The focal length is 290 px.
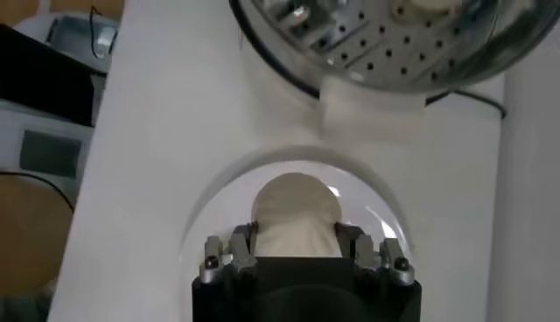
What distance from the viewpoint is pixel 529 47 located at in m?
0.221

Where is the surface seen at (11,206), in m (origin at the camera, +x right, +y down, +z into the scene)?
(-0.960, 0.147, 1.019)

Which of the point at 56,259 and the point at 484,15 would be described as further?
the point at 56,259

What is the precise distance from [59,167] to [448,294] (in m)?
1.103

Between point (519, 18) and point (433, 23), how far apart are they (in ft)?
0.228

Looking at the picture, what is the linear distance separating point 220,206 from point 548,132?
46.5 cm

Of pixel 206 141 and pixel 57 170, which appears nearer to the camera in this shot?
pixel 206 141

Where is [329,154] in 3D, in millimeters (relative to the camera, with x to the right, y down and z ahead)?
(67, -14, 420)

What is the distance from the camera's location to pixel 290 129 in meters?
0.420

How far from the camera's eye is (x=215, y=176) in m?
0.403

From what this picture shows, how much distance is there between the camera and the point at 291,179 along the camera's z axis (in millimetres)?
247

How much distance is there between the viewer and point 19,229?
1.019 m

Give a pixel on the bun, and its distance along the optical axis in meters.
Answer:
(294, 214), 0.237 meters

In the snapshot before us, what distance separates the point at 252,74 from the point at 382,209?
267 mm

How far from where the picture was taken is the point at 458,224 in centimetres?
42.4

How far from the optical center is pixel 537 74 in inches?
17.04

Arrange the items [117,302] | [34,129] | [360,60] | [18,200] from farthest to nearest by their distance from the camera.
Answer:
[18,200] > [34,129] > [117,302] > [360,60]

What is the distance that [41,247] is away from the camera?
1025 millimetres
